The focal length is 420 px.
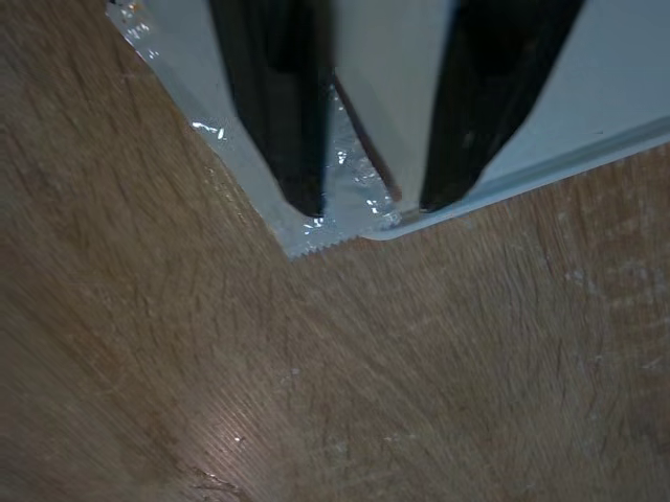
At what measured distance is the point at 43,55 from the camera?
0.091m

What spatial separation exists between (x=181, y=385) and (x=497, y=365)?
4.28 inches

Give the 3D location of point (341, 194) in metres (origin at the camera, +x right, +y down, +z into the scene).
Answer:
(0.002, -0.013, 0.093)

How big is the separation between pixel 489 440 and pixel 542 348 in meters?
0.048

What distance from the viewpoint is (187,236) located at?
114 millimetres

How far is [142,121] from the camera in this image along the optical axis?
9.9 centimetres

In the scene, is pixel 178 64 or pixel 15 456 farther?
pixel 15 456

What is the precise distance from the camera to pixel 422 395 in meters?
0.146

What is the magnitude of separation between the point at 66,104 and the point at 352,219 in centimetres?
7.2

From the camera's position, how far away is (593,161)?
0.101 meters

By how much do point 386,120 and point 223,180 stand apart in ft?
0.143

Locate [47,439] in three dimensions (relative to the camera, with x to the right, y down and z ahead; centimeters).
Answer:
(-11.0, 7.2, 15.7)

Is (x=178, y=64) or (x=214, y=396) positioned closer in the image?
(x=178, y=64)

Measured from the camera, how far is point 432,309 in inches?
4.96

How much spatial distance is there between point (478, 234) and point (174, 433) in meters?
0.133

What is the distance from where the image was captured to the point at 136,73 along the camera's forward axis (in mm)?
93

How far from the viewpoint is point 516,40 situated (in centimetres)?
6.0

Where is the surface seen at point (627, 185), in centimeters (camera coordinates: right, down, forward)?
(7.6, -1.7, 10.6)

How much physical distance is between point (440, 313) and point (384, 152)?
0.056 metres

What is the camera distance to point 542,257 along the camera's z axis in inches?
4.63
